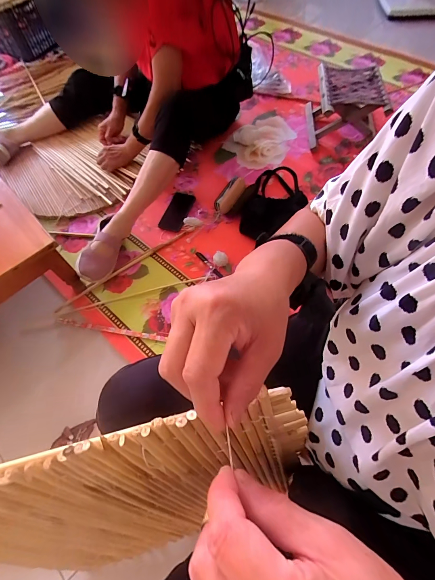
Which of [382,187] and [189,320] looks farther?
[382,187]

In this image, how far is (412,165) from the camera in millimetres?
232

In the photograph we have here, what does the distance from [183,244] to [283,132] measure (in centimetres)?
63.3

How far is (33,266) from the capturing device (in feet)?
2.27

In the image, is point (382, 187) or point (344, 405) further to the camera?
point (344, 405)

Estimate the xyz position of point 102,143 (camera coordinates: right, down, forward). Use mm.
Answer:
(-415, -529, 1072)

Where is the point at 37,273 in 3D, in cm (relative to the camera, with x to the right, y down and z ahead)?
(-43.8, -4.0, 72.1)

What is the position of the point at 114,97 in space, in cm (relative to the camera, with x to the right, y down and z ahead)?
(-35.3, -66.4, 101.9)

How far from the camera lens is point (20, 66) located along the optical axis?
1270 millimetres

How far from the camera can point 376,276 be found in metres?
0.31

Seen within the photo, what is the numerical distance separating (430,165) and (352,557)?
24.8 cm

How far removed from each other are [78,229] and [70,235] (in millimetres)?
36

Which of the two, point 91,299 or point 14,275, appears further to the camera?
point 91,299

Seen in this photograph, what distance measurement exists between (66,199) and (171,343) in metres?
1.02

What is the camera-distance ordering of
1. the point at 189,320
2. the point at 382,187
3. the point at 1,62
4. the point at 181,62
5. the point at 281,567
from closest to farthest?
the point at 281,567 < the point at 189,320 < the point at 382,187 < the point at 181,62 < the point at 1,62

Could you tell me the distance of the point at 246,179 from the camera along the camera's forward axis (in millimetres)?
1039

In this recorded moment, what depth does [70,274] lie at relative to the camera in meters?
0.80

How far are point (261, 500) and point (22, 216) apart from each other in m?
0.83

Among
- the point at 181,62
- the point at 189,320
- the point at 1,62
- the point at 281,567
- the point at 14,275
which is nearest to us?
the point at 281,567

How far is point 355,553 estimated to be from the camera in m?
0.13

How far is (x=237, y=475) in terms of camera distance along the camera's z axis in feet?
0.54

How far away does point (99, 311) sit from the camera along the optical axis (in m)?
0.85

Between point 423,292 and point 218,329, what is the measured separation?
0.542ft
